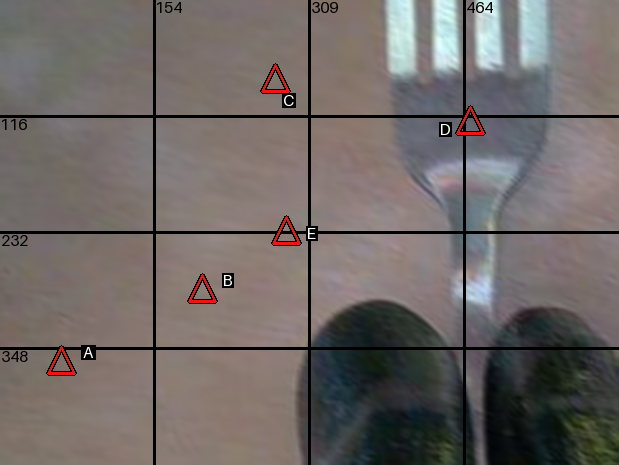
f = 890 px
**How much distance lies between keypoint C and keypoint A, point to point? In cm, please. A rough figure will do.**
6 centimetres

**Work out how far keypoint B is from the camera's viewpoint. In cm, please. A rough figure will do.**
15 centimetres

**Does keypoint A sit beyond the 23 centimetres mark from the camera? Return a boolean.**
false

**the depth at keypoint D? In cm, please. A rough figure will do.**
13 centimetres

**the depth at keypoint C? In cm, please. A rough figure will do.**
16 centimetres

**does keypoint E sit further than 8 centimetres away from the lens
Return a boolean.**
true

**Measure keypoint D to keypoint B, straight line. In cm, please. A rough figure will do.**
5 centimetres

